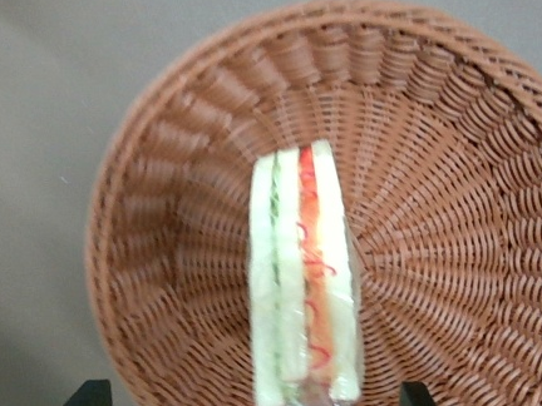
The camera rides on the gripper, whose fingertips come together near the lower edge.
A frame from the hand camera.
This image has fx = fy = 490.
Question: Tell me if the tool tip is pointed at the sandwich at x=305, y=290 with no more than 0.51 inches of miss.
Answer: No

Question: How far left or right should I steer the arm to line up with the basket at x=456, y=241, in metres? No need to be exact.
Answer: right by 0.11

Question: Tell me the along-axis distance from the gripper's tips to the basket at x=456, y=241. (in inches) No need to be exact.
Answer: 6

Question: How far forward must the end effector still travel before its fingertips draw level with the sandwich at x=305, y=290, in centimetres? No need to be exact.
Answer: 7

